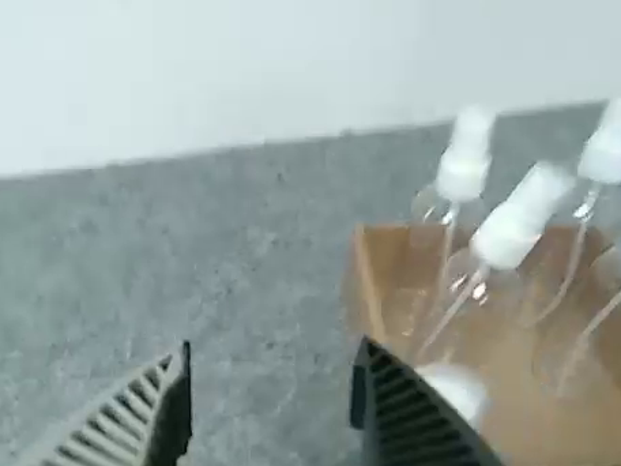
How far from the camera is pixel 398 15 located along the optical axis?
0.539 metres

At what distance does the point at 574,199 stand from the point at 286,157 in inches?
8.14

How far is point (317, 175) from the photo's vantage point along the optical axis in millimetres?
473

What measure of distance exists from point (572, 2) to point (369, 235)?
13.68 inches

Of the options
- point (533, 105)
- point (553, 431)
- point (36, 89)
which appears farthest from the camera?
point (533, 105)

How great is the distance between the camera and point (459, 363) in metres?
0.364

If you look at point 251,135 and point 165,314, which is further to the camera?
point 251,135

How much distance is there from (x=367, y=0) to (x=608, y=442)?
1.218 ft

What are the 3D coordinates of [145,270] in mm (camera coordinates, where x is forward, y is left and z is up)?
(395, 109, -24)

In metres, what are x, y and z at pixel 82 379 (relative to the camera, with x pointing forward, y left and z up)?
(0.336, 0.129, -0.083)

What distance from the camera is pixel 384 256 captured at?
1.276 feet

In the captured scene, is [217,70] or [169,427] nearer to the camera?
[169,427]

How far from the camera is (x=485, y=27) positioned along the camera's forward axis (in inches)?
22.56

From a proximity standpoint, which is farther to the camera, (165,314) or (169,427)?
(165,314)

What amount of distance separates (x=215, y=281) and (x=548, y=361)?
8.08 inches

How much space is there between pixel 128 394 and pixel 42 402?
0.839ft

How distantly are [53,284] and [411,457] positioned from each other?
339 mm

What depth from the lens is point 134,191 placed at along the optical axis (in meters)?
0.446

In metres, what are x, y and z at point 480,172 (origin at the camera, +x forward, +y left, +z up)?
(0.340, -0.090, 0.032)

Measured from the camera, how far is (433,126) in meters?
0.525

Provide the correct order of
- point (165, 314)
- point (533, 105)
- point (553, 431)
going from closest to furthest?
point (553, 431), point (165, 314), point (533, 105)

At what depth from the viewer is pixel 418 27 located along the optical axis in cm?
55.3

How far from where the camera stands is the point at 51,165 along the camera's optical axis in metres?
0.459
